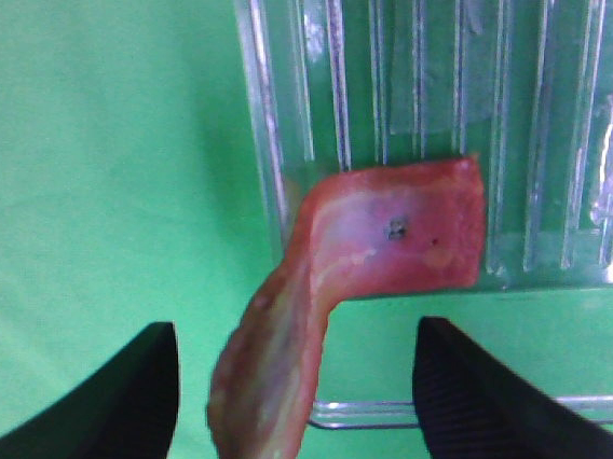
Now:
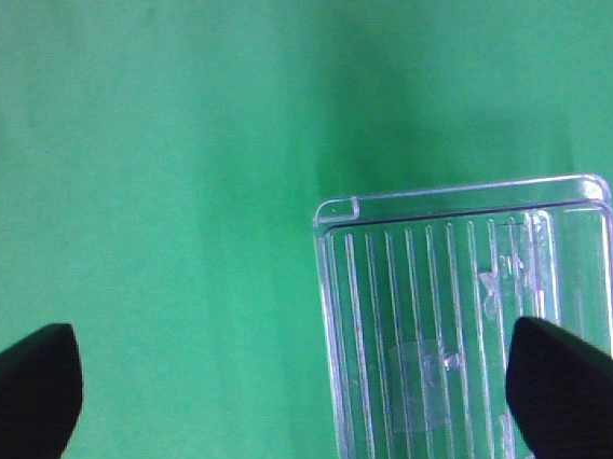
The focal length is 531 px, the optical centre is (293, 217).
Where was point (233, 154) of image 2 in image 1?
out of view
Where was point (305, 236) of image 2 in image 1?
out of view
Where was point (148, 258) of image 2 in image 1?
out of view
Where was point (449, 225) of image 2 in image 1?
out of view
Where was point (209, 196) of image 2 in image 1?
out of view
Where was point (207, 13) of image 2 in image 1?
out of view
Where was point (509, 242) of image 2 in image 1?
out of view
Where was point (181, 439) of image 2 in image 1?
[2, 147]
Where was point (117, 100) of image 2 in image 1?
out of view
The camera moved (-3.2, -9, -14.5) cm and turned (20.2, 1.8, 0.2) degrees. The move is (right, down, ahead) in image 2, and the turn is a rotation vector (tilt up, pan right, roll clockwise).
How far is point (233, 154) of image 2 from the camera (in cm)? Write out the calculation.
Same point in image 1: out of view, so can't triangulate
Depth: about 29.5 cm
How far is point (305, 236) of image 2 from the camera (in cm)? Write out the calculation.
Same point in image 1: out of view, so can't triangulate
Depth: about 29.6 cm
